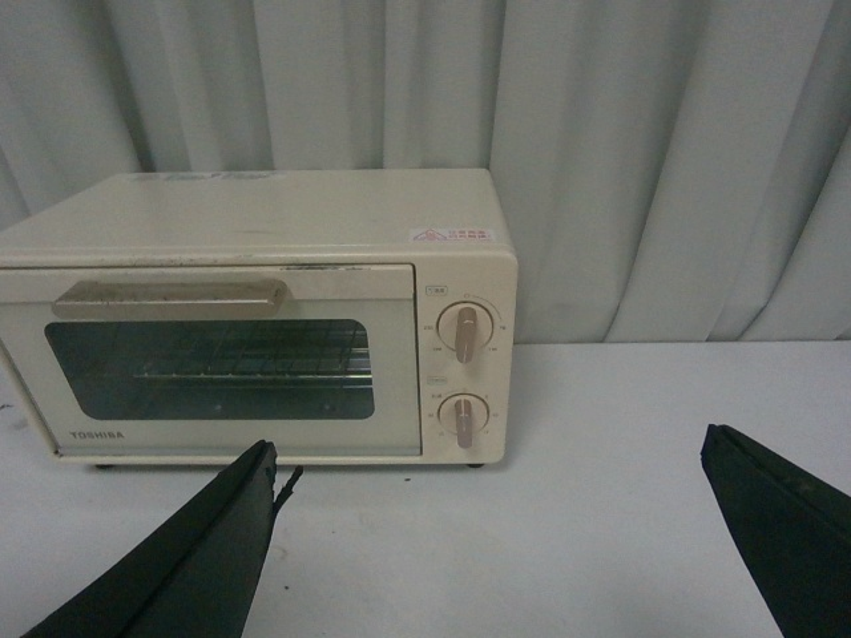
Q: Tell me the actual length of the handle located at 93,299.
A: 13.4 cm
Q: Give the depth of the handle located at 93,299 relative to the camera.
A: 30.9 cm
